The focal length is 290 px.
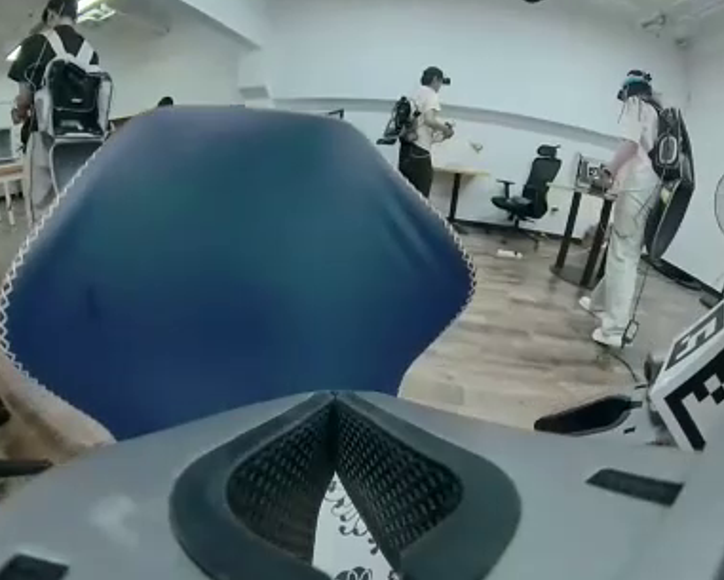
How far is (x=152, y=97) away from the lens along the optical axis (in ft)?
9.87

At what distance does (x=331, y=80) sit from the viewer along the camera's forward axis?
2801 millimetres

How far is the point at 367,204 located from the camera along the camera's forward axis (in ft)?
0.97

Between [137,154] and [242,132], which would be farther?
[242,132]

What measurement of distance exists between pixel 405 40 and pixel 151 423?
372.6cm

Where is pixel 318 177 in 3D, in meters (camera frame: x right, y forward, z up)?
(-0.042, 0.267, 0.111)

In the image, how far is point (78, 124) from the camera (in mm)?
779

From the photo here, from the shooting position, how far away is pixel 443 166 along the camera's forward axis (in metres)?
3.03

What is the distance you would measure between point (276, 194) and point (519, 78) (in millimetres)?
3669

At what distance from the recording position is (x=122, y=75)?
2.80 m

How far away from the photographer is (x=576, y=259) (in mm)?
2589

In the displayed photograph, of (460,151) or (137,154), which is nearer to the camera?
(137,154)

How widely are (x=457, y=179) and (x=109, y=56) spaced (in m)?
5.74

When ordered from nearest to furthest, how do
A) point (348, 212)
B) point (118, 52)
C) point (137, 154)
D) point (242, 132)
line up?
point (137, 154)
point (242, 132)
point (348, 212)
point (118, 52)

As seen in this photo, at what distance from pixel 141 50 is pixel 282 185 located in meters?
5.26

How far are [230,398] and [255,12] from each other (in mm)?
3869

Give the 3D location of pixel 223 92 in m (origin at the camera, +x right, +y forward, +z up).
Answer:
(-1.804, 2.958, 2.612)

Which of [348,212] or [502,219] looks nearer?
[348,212]

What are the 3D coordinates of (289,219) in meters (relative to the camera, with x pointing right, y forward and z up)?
(-0.068, 0.258, 0.066)

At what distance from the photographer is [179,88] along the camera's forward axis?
2938 millimetres

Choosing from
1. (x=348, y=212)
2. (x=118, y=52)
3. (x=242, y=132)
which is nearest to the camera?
(x=242, y=132)

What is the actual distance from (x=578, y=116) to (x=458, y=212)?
72.76 inches

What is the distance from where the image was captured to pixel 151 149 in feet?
0.62
